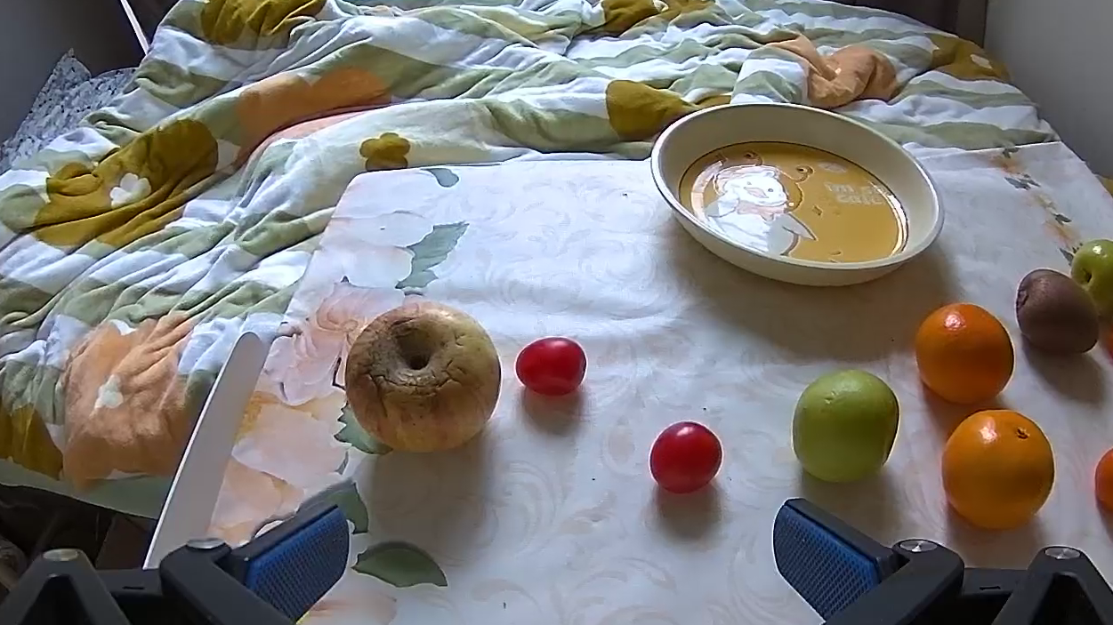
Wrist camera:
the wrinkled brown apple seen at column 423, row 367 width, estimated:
7 centimeters
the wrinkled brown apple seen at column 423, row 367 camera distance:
29 centimeters
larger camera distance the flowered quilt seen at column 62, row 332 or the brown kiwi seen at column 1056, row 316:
the flowered quilt
